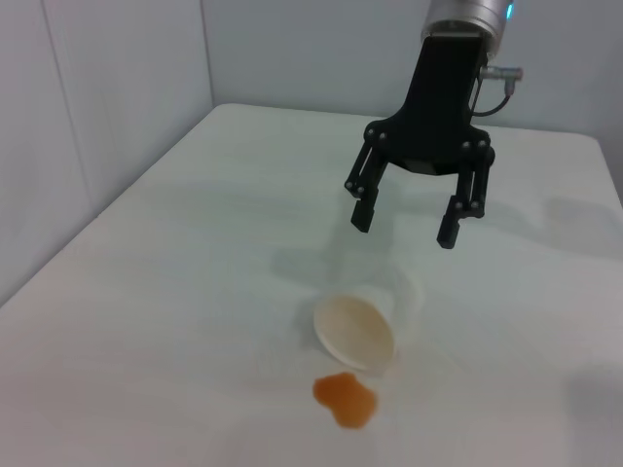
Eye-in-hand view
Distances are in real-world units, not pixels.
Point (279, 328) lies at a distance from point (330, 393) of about 0.09 m.
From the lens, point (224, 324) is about 0.54 m away.
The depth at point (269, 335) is 0.53 m.
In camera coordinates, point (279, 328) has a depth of 0.53 m.
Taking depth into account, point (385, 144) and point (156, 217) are 0.34 m apart.
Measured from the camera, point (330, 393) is 0.47 m away.
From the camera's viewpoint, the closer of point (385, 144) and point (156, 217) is point (385, 144).
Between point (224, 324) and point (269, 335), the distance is 0.04 m.
